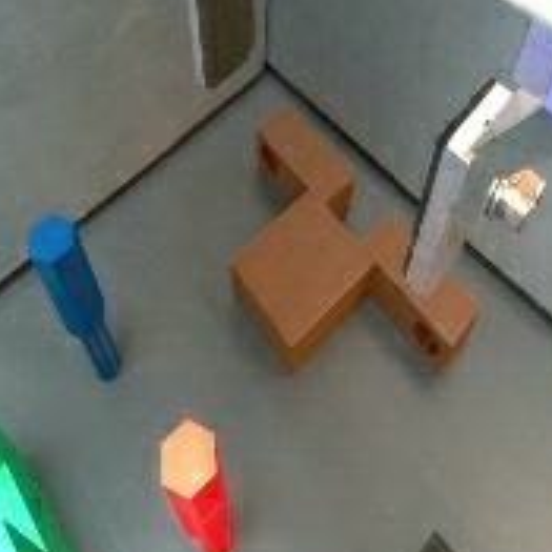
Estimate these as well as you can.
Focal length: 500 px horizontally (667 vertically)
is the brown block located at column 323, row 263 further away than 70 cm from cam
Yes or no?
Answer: no
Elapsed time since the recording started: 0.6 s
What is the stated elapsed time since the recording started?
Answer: The stated elapsed time is 0.6 s.
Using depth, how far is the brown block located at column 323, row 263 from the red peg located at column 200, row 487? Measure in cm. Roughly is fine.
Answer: ~15 cm
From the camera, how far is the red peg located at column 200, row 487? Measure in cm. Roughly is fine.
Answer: Around 18 cm.
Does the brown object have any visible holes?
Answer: Yes, holes are visible in the brown object.
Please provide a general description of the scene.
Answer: Several coloured objects rest on a grey surface bounded by grey walls that meet at a corner. A brown piece with a square body and two arms containing holes lies near the centre, with blue, red and green objects around it. Parts of what appears to be a gripper extend into the view from the upper edge and the right.
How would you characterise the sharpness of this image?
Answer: Somewhat soft and low-resolution.
